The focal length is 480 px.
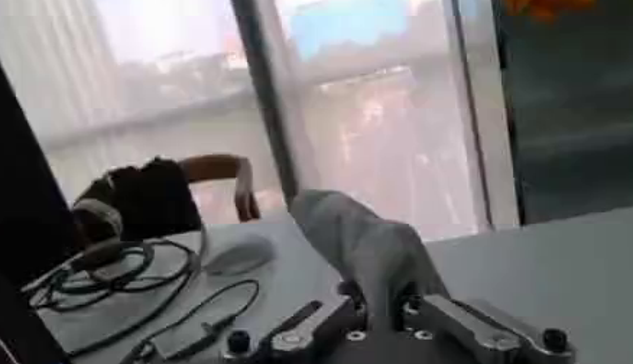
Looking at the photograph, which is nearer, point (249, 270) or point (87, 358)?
point (87, 358)

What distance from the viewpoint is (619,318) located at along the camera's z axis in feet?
1.309

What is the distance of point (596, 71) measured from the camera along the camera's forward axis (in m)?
1.352

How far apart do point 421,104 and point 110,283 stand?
4.065 feet

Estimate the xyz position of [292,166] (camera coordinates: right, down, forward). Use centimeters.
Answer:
(-8.7, -5.9, 185.0)

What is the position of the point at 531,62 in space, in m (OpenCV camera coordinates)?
(0.643, -0.357, 1.371)

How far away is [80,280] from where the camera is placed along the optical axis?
80.2 centimetres

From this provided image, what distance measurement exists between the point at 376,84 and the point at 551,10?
0.758m

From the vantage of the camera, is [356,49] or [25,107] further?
[25,107]

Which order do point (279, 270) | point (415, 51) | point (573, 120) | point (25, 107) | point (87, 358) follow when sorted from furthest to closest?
point (25, 107) → point (415, 51) → point (573, 120) → point (279, 270) → point (87, 358)

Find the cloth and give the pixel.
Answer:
(366, 247)

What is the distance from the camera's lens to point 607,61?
1.337m

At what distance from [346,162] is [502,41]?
0.944 metres

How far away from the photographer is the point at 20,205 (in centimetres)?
64.6

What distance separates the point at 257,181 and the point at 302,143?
0.829ft

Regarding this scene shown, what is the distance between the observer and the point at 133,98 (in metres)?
1.913

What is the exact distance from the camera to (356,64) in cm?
167.8

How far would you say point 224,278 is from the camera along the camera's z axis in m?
0.677
